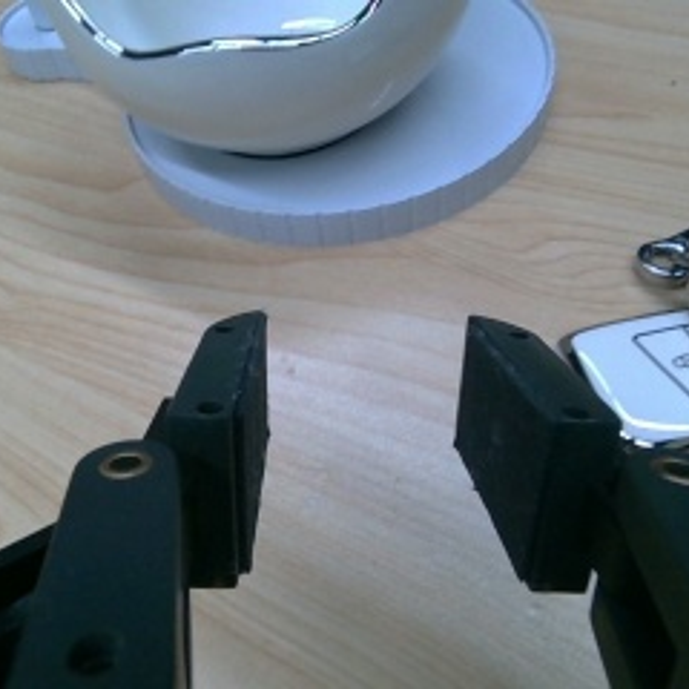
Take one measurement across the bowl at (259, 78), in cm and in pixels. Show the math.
True size ≈ 10.2 cm
Edge pixels: (84, 77), (423, 77)
Apparent size = 423 - 84 = 339 px
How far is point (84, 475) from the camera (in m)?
0.069
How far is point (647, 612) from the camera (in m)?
0.068
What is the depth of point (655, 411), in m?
0.149
